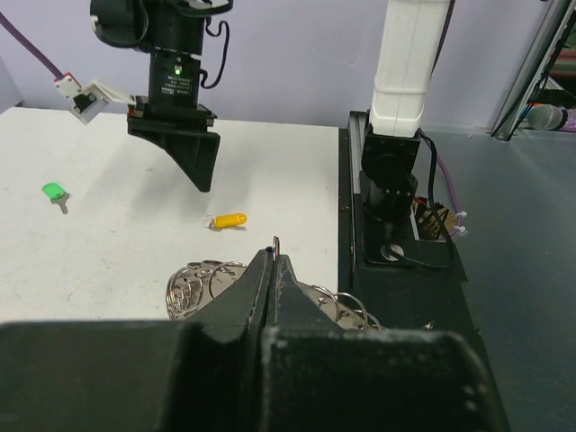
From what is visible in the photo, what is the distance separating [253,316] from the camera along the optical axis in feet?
0.269

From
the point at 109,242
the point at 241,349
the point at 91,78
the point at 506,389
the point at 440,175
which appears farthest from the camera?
the point at 91,78

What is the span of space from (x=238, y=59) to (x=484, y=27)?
438mm

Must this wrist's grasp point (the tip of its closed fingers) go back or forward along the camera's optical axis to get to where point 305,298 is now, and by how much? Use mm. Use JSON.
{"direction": "back", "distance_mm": 55}

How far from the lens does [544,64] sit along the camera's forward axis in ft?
1.941

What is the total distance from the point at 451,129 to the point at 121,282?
65.2 centimetres

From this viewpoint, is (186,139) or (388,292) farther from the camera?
(388,292)

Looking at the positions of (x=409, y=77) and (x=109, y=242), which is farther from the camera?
(x=109, y=242)

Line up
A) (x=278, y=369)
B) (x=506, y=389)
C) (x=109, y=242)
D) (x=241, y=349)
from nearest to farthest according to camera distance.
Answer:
(x=278, y=369) → (x=241, y=349) → (x=506, y=389) → (x=109, y=242)

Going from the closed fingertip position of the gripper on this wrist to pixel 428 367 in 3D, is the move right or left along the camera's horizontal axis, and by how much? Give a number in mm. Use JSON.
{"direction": "right", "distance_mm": 18}

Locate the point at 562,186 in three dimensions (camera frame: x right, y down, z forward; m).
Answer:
(0.458, -0.055, 0.581)

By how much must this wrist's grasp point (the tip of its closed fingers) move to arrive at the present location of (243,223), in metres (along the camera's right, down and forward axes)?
(-0.056, -0.012, 0.355)

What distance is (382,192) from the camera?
458mm

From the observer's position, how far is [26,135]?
66.8cm

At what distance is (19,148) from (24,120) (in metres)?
0.111

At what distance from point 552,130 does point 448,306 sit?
52.7 centimetres

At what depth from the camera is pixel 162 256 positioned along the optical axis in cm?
45.9

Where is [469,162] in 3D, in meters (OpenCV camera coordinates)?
(0.326, -0.102, 0.625)

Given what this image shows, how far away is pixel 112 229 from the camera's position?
0.494 meters

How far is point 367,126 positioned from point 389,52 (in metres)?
0.086

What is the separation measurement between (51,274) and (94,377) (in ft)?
1.614

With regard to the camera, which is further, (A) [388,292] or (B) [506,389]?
(A) [388,292]

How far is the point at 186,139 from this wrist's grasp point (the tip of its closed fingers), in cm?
29.2

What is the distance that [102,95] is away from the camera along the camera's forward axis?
37.4 centimetres

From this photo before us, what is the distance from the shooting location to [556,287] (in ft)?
1.423

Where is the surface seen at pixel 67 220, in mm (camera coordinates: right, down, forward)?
(-315, 1, 505)

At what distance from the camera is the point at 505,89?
64.8 cm
